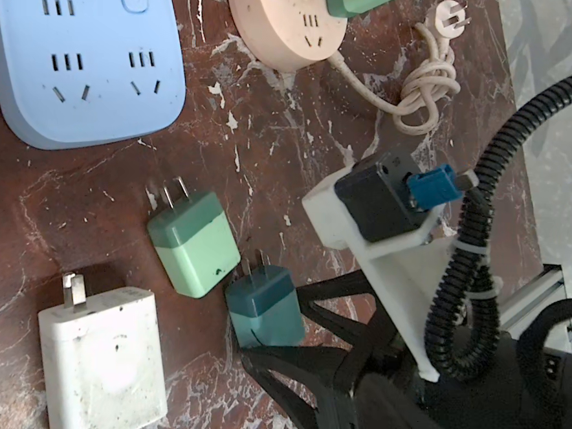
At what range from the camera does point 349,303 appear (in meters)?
0.39

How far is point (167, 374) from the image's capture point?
25.9 centimetres

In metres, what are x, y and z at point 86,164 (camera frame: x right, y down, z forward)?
(-0.107, -0.025, 0.218)

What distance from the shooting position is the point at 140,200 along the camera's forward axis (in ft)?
0.80

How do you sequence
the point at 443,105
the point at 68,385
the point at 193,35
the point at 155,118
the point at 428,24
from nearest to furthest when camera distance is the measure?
1. the point at 68,385
2. the point at 155,118
3. the point at 193,35
4. the point at 428,24
5. the point at 443,105

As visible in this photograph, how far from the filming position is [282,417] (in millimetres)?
330

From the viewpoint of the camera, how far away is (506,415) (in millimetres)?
221

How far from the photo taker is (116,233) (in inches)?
9.15

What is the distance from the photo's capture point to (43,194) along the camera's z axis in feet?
0.66

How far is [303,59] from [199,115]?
0.285 feet

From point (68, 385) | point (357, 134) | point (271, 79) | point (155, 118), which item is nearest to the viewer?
point (68, 385)

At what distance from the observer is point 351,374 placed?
228 millimetres

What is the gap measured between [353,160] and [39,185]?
273 mm

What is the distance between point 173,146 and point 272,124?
9.2cm

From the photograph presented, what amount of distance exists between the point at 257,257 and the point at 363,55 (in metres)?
0.22

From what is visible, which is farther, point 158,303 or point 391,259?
point 158,303

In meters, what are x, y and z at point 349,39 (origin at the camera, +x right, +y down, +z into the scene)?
(0.054, -0.147, 0.408)

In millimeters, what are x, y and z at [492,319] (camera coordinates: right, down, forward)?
(82, 39, 225)

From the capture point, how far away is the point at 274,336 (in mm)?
289

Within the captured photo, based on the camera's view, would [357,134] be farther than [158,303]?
Yes

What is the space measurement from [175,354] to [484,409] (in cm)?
14.9

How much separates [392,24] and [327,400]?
357mm

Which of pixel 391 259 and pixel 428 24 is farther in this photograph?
pixel 428 24
